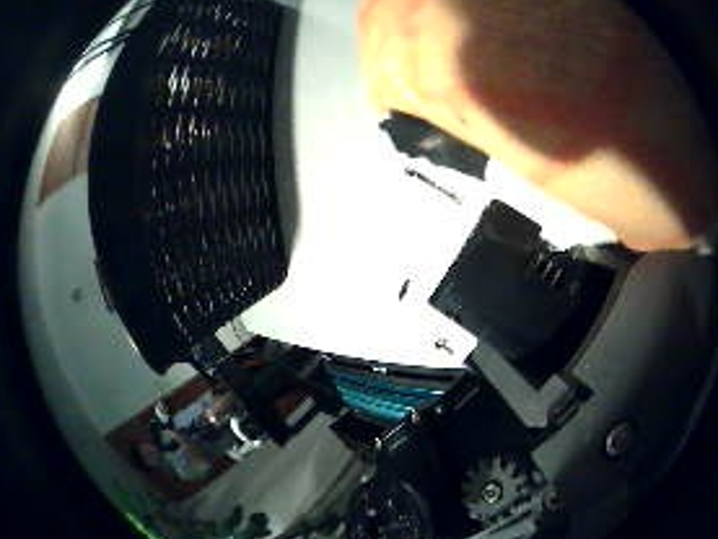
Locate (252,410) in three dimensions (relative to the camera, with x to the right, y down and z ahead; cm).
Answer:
(-39.7, 51.9, 57.3)

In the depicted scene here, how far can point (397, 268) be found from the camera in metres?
0.115

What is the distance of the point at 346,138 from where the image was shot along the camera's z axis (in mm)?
101

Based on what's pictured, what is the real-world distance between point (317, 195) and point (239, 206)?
5.8 cm

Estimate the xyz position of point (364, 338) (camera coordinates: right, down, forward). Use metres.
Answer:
(0.004, 0.057, 0.157)

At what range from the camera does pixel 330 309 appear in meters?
0.167

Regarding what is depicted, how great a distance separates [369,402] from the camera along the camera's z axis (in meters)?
0.290

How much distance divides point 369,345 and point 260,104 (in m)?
0.214

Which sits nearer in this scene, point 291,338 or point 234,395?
point 291,338

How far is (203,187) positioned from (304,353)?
31.44 inches

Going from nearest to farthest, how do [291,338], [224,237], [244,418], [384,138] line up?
1. [384,138]
2. [224,237]
3. [291,338]
4. [244,418]

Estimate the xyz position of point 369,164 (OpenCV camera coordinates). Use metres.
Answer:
(0.005, -0.059, 0.100)

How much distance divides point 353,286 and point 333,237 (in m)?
0.038

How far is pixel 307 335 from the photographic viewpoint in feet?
0.689

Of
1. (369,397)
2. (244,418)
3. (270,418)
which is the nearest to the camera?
(369,397)

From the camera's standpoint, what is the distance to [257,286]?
0.503 feet

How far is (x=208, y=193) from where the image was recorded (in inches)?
4.06

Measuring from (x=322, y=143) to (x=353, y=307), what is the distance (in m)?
0.118

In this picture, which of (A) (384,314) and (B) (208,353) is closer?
(A) (384,314)

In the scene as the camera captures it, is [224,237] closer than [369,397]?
Yes

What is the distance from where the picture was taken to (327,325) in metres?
0.179

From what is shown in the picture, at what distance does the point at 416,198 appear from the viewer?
3.65 inches
